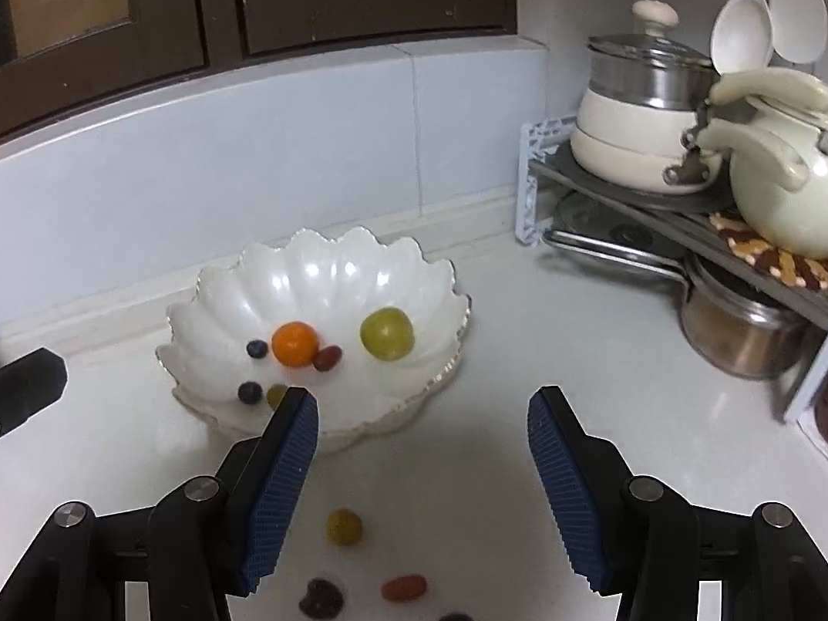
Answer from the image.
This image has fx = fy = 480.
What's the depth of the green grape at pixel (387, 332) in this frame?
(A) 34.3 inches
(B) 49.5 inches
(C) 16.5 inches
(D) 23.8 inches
(C) 16.5 inches

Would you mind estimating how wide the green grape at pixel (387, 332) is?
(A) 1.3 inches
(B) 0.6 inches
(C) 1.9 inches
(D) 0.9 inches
(C) 1.9 inches

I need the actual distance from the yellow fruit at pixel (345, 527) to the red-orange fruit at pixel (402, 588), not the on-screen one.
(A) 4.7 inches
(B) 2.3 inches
(B) 2.3 inches

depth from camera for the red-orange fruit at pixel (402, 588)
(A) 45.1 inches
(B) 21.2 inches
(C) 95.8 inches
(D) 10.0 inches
(D) 10.0 inches

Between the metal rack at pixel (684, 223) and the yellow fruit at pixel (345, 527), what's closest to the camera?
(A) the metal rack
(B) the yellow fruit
(B) the yellow fruit

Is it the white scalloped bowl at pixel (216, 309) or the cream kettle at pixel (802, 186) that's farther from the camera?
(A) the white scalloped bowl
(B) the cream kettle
(A) the white scalloped bowl

